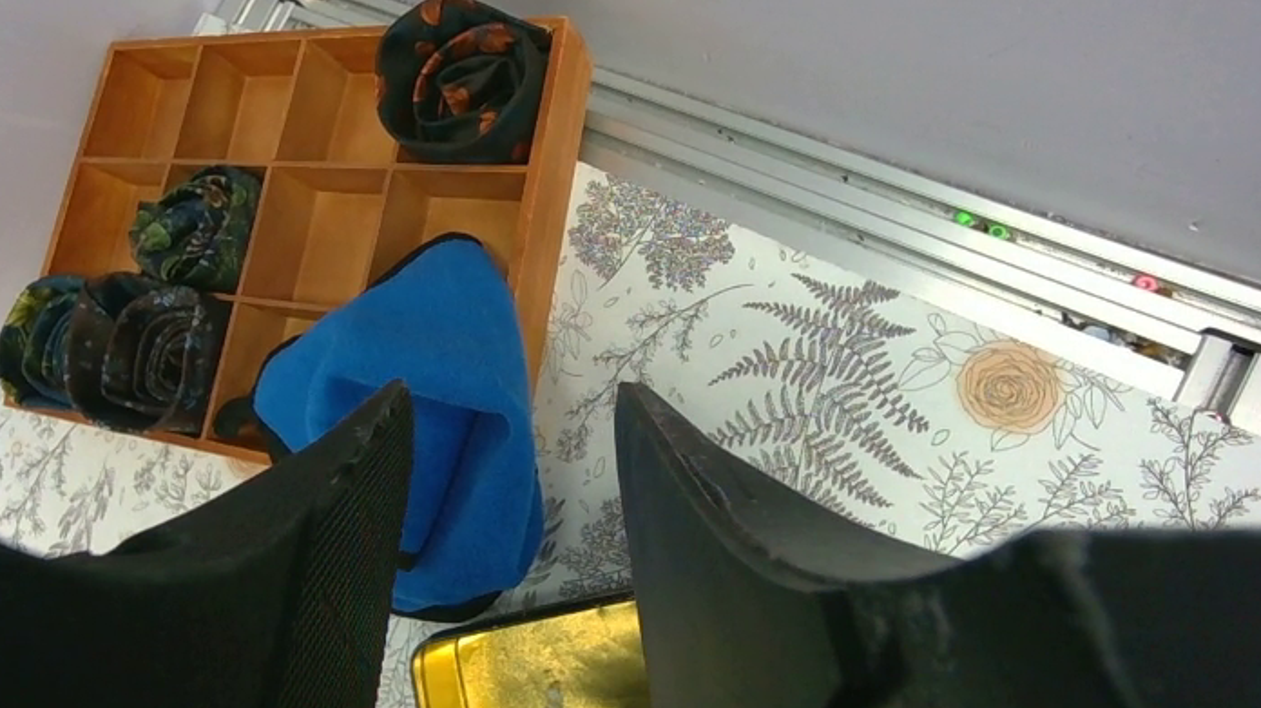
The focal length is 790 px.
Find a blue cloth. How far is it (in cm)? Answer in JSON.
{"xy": [424, 332], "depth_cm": 33.8}
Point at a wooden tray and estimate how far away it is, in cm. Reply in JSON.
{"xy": [254, 102], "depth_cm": 54.2}
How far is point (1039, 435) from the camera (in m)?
0.336
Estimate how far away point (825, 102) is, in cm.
40.9
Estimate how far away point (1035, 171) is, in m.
0.371
